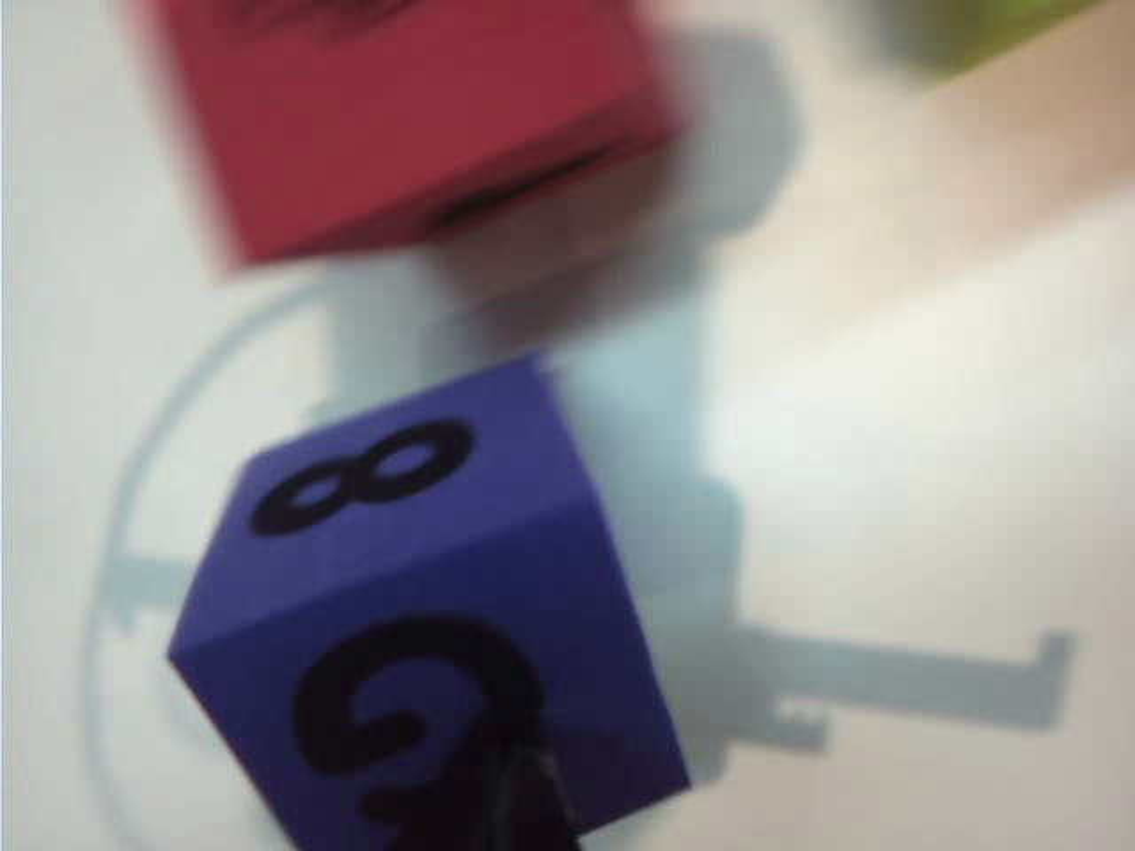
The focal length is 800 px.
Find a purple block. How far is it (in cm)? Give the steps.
Position in the image: (408, 580)
Opposite edges: (211, 718), (620, 570)
Size in pixels = sqrt((620 - 211)^2 + (718 - 570)^2) = 435 px
Actual size ≈ 4.6 cm
Depth = focal length * actual size / size in pixels = 800 * 4.6 / 435 = 8.5 cm
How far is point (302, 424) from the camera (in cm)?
15.3
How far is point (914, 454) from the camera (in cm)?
12.9
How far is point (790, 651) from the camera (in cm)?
14.3
